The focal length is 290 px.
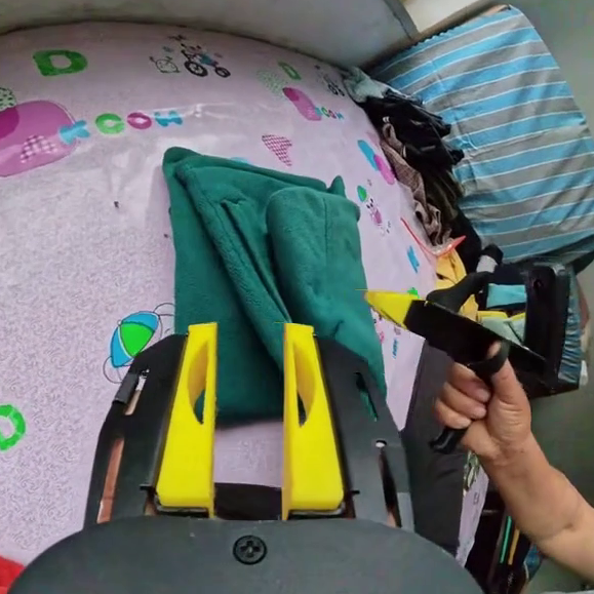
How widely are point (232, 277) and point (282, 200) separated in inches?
4.52

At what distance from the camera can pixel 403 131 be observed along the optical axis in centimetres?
108.1

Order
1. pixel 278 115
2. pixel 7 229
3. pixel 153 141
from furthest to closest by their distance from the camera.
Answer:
pixel 278 115
pixel 153 141
pixel 7 229

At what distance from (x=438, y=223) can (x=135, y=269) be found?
1.156 m

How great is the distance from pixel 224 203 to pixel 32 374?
31.1cm

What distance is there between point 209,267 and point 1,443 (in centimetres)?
30.9

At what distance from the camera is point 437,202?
1168 mm

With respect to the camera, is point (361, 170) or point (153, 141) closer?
point (153, 141)

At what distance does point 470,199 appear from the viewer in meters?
1.400

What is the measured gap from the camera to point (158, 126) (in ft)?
1.304

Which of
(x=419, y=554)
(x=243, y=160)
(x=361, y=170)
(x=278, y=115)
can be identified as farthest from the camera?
(x=361, y=170)

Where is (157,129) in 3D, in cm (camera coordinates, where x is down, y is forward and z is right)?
(-28.1, 39.5, -21.2)

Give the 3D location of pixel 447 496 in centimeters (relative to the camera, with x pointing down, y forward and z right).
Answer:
(40.1, 48.4, 34.4)

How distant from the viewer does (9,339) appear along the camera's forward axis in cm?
19.2

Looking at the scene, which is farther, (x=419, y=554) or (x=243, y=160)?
(x=243, y=160)

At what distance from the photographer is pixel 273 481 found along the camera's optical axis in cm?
34.7

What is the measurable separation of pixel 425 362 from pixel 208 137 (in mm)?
775

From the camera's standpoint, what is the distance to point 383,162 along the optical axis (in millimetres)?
1094

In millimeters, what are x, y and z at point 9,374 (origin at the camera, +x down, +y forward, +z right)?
(69, 183, -279)

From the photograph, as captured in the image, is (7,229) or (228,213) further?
(228,213)

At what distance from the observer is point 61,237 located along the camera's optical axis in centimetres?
25.7

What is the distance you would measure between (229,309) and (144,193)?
0.204 meters

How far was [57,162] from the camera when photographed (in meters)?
0.271
